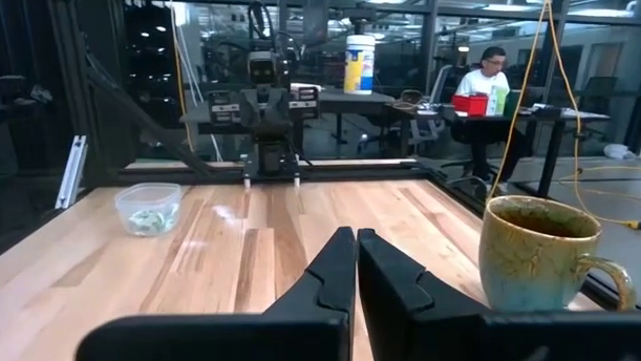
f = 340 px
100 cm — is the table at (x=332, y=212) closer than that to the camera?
Yes.
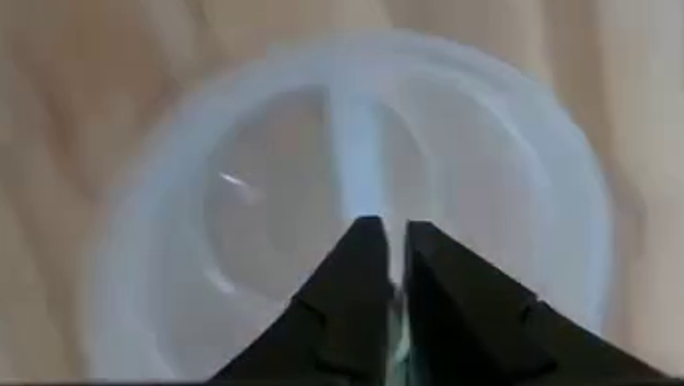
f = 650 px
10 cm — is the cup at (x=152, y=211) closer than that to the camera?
No.
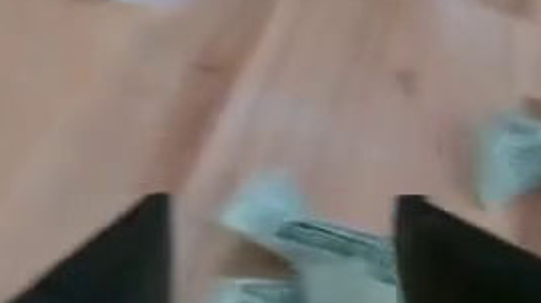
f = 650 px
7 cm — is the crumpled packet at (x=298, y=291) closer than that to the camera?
No.
